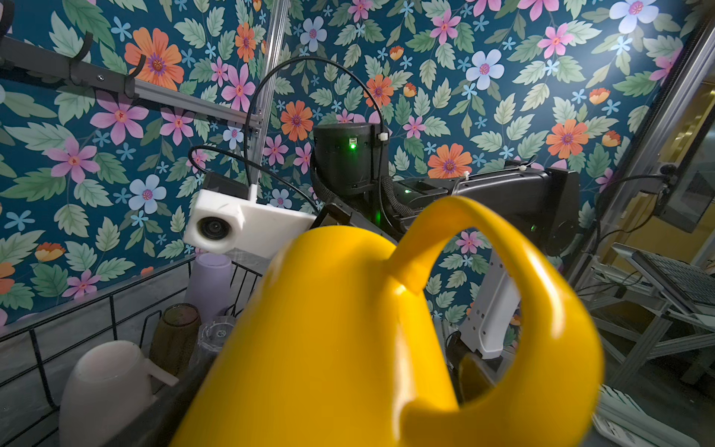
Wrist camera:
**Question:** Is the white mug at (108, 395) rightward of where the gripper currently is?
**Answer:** No

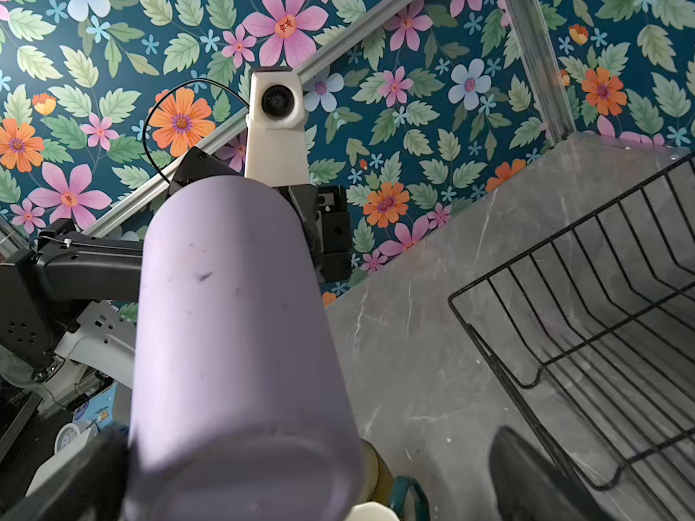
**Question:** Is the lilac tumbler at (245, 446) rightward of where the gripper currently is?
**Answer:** No

